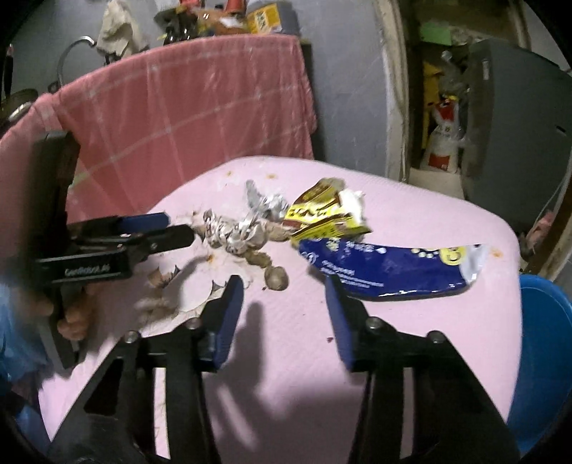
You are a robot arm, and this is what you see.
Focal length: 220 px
The depth of the spot at pixel (251, 146) is 44.0 centimeters.
The spot at pixel (315, 225) has a depth from the camera of 17.2 centimeters.
From the look of it, the spot at pixel (352, 224) is 15.9 centimeters from the camera.
